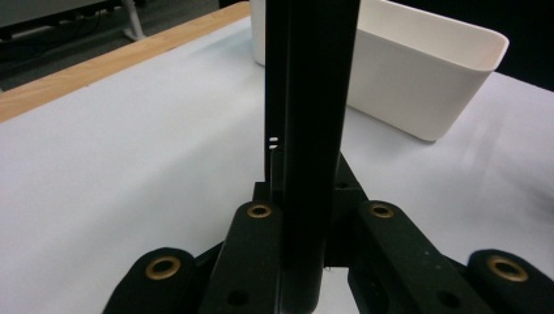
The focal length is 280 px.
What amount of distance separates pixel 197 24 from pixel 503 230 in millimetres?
545

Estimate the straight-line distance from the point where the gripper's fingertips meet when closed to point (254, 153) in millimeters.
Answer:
179

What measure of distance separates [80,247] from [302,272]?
0.209m

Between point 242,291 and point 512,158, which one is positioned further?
point 512,158

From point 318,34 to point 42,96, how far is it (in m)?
0.443

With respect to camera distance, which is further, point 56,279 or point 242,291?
point 56,279

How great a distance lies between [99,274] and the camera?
20.2cm

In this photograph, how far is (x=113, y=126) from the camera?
1.000ft

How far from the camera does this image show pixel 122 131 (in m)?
0.300

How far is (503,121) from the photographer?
0.352 m

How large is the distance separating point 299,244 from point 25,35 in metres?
2.289

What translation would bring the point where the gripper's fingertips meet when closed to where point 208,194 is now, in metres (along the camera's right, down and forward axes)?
(-0.071, 0.025, 0.140)

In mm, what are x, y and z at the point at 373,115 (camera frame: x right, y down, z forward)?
(113, -49, 333)

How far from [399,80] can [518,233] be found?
0.172 meters

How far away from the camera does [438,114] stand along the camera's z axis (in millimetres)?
284

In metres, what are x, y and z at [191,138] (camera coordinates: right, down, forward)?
(-0.090, -0.021, 0.299)

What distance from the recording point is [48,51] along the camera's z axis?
1573 millimetres

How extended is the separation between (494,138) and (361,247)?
34.7 cm

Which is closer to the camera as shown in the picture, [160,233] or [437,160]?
[160,233]

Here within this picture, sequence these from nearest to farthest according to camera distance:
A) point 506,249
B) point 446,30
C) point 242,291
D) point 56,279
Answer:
1. point 242,291
2. point 56,279
3. point 506,249
4. point 446,30

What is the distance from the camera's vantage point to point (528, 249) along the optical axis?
0.234m

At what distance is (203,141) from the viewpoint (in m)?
0.296

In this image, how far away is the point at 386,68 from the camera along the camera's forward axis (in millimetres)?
286

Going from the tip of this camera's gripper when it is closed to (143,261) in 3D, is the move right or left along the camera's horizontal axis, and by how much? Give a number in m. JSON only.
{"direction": "left", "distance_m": 0.038}

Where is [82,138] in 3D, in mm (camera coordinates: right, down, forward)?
(-200, -20, 291)

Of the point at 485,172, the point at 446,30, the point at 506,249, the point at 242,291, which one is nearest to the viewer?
the point at 242,291

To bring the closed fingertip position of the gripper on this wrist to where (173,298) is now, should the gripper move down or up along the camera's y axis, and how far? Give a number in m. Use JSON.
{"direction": "down", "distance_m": 0.018}
